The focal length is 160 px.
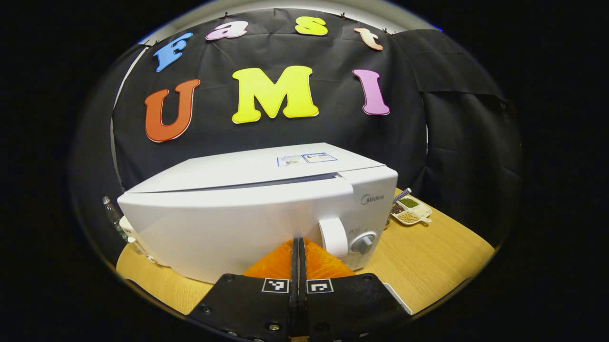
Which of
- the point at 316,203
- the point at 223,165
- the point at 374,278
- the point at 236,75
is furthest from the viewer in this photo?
the point at 236,75

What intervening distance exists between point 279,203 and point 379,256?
0.292m

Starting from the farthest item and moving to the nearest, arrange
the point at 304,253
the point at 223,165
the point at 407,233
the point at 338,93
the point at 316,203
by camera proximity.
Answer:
the point at 338,93
the point at 407,233
the point at 223,165
the point at 316,203
the point at 304,253

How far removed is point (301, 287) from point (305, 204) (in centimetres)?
8.0

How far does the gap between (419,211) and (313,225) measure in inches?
17.02

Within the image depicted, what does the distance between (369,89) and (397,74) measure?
27.7 cm

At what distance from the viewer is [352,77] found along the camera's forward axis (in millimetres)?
571

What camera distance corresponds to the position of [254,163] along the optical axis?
0.220m

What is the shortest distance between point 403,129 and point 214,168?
2.745 feet

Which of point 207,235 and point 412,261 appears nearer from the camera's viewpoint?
point 207,235

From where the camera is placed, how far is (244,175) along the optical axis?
0.164 metres

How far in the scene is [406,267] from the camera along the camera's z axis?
20.1 centimetres

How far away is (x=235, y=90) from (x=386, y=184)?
0.620 m

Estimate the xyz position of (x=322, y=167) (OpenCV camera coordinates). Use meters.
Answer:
(0.023, -0.006, 0.172)

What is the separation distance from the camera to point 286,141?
58.5cm

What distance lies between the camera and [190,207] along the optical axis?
111 mm

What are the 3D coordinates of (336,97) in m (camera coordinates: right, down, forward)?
(0.150, -0.384, 0.590)

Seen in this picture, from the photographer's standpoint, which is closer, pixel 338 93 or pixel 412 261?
pixel 412 261

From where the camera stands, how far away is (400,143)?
66.0 cm

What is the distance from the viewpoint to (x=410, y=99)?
23.52 inches

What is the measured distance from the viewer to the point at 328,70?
554 millimetres

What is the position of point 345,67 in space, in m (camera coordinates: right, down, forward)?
(0.210, -0.589, 0.555)

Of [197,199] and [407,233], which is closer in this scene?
[197,199]
